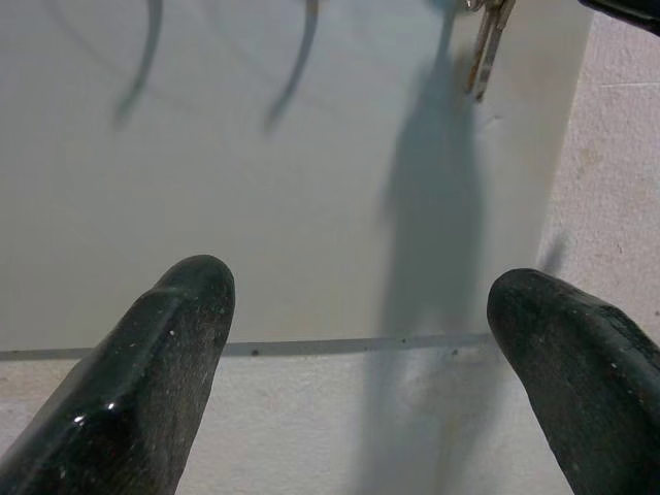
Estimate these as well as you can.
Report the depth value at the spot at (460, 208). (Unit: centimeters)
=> It's roughly 21.9 centimeters from the lens.
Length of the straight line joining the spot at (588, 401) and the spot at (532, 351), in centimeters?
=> Just about 1.7 centimeters.
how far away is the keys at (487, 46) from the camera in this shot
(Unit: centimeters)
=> About 19.0 centimeters from the camera.
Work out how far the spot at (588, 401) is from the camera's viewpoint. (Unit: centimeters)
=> Maybe 6.7 centimeters.
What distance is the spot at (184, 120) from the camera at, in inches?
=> Its depth is about 7.3 inches.
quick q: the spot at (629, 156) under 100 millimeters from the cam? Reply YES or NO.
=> NO
